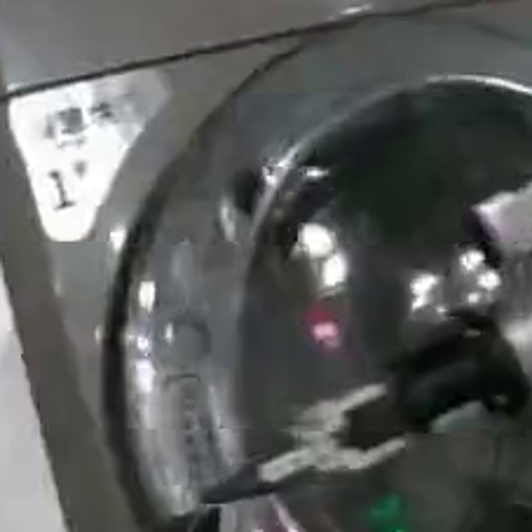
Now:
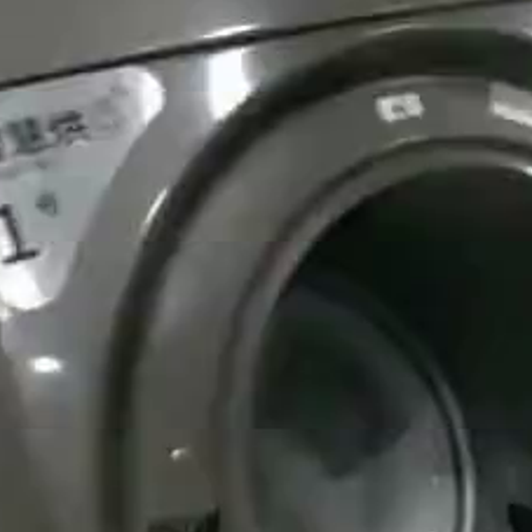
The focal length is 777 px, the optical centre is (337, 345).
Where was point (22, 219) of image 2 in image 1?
[66, 179]
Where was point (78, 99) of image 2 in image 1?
[108, 94]
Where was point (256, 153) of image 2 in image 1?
[236, 133]
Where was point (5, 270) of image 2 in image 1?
[55, 215]
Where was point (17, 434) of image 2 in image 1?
[54, 325]
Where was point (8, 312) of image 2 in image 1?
[56, 246]
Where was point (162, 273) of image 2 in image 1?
[157, 220]
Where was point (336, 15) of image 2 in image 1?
[318, 20]
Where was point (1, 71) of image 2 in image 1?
[58, 73]
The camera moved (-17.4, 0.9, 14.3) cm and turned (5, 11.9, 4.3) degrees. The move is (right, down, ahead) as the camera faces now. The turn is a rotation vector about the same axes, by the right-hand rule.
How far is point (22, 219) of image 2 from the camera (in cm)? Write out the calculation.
Same point in image 1: (66, 179)
Lens distortion: small
Without the rotation = (66, 179) rotated by (-5, -11.9, -4.3) degrees = (-137, 264)
Parallax in x = -137 − 22 = -159 px
Pixels from centre = -137 − 337 = -474 px
Depth = (focal length × move right − pixels from centre × move ahead) / parallax = (777 × (-17.4) − (-474) × 14.3) / (-159) = (-13519.8 − (-6778.2)) / (-159) = -6741.6 / (-159) = 42.4 cm
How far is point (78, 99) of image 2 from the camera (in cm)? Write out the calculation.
Same point in image 1: (108, 94)
Lens distortion: small
Without the rotation = (108, 94) rotated by (-5, -11.9, -4.3) degrees = (-91, 173)
Parallax in x = -91 − 78 = -169 px
Pixels from centre = -91 − 337 = -428 px
Depth = (focal length × move right − pixels from centre × move ahead) / parallax = (777 × (-17.4) − (-428) × 14.3) / (-169) = (-13519.8 − (-6120.4)) / (-169) = -7399.4 / (-169) = 43.8 cm
